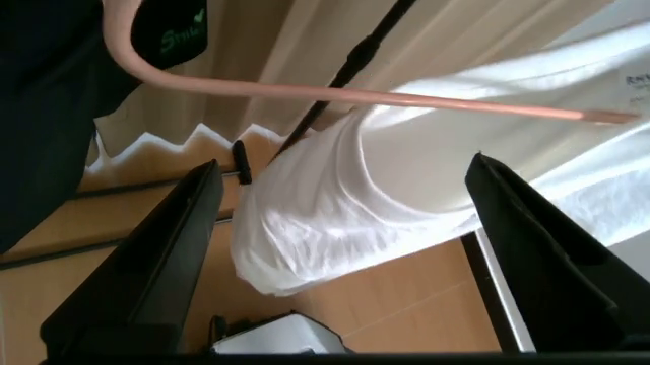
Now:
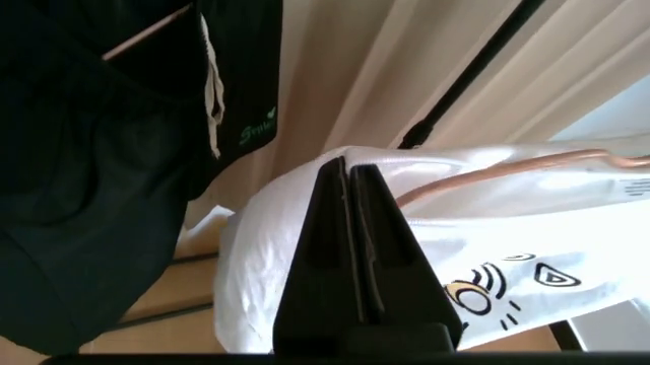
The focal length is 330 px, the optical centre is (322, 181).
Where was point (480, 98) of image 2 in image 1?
[432, 27]
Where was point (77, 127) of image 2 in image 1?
out of view
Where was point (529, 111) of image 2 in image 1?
[477, 47]
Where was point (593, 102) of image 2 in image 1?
[535, 45]
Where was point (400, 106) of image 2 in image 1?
[350, 28]
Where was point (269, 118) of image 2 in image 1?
[197, 22]
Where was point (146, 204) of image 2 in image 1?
[17, 101]
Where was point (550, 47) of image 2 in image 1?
out of view
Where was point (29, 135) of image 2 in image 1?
out of view
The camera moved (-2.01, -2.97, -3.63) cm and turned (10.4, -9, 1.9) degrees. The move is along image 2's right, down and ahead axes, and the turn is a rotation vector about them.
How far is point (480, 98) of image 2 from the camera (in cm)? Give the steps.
Same point in image 1: (432, 27)
Lens distortion: small
Corrected for the turn = (432, 27) rotated by (-10.4, 9, -1.9) degrees = (479, 83)
Parallax in y = 83 - 98 = -15 px
Pixels from centre = 83 - 181 = -98 px
Depth = (focal length * move down - pixels from centre * move ahead) / parallax = (330 * (-2.97) - (-98) * (-3.63)) / (-15) = (-980.1 - 355.74) / (-15) = -1335.84 / (-15) = 89.1 cm
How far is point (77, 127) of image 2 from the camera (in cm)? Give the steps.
Same point in image 1: out of view, so can't triangulate
Depth by eye ~ 22.2 cm
